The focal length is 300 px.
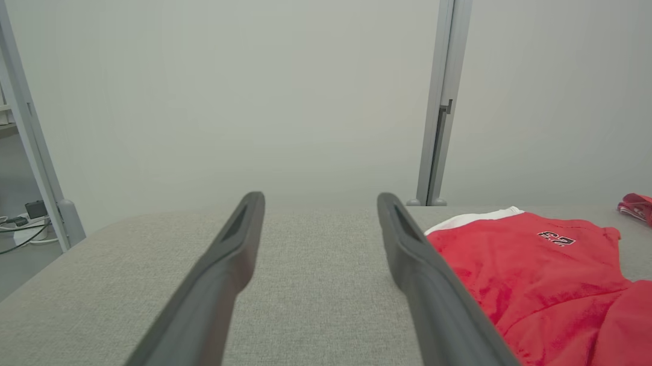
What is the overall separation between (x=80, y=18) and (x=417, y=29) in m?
0.769

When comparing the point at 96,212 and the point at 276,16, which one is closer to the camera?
the point at 276,16

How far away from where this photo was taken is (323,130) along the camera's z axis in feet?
2.438

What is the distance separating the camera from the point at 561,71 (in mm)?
674

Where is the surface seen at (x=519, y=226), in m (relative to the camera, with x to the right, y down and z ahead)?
(0.269, 0.061, 0.403)

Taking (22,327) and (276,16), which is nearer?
(22,327)

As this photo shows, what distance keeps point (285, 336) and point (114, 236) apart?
0.346m

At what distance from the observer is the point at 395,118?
72.7cm

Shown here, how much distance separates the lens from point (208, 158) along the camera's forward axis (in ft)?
2.562

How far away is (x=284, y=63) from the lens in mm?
686

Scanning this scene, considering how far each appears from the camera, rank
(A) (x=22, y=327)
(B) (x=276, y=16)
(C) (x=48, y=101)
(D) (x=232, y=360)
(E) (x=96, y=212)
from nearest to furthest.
1. (D) (x=232, y=360)
2. (A) (x=22, y=327)
3. (B) (x=276, y=16)
4. (C) (x=48, y=101)
5. (E) (x=96, y=212)

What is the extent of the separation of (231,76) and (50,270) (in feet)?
1.671

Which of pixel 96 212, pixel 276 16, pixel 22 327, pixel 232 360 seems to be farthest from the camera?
pixel 96 212

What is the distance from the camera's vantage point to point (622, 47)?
0.646 meters

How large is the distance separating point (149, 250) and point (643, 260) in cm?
62.7

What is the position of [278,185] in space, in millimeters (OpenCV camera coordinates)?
(-127, 4, 806)

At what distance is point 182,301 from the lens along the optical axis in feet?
0.208

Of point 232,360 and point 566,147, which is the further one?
point 566,147

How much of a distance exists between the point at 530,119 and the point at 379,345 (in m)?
0.727

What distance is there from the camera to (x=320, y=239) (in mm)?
399

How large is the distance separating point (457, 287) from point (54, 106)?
3.308 ft

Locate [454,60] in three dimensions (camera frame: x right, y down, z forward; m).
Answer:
(0.297, -0.285, 0.671)

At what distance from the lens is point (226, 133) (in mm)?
753
